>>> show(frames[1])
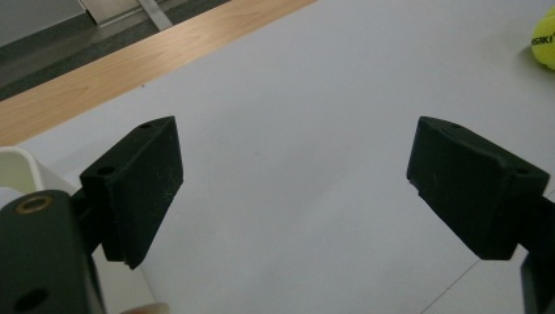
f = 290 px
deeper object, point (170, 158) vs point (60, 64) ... Point (60, 64).
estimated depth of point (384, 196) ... 8.7 inches.
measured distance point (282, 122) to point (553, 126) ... 9.2 inches.
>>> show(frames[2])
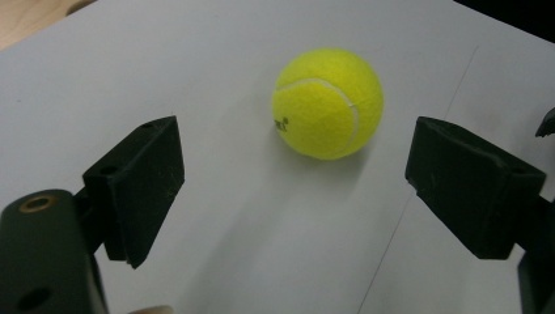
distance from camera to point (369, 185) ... 7.4 inches.
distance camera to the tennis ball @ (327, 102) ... 5.7 inches.
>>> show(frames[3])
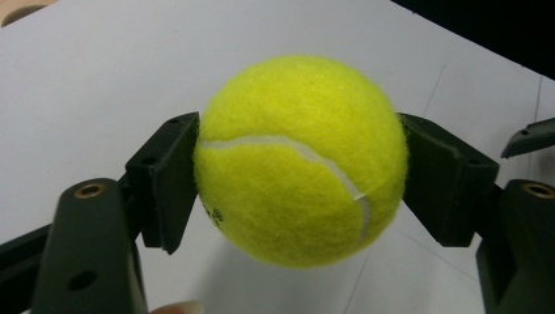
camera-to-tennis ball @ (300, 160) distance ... 2.9 inches.
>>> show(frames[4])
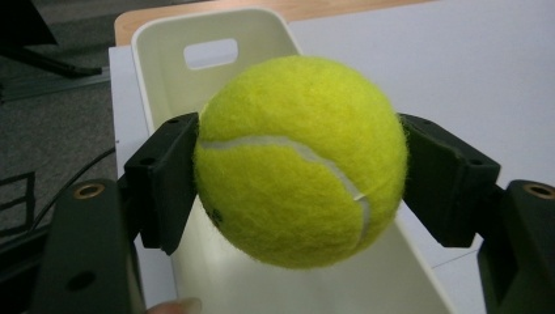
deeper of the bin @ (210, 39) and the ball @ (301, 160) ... The bin.
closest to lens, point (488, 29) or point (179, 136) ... Point (179, 136).
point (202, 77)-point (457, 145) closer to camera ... Point (457, 145).
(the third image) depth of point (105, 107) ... 7.5 inches.
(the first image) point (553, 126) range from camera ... 9.6 inches.
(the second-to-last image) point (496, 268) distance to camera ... 2.7 inches.
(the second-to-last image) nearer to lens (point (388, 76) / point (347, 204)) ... Point (347, 204).
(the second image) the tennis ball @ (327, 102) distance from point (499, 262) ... 5.8 inches.
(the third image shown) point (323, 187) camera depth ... 3.0 inches.
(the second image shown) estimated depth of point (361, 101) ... 5.8 inches.
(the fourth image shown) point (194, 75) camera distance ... 8.8 inches.
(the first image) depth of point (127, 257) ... 2.9 inches.
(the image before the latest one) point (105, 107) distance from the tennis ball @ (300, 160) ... 6.8 inches.
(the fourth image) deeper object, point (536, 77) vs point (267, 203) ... Point (536, 77).
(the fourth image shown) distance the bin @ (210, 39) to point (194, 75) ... 1.2 inches.
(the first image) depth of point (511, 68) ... 11.0 inches.
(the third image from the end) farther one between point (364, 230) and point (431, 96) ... Point (431, 96).
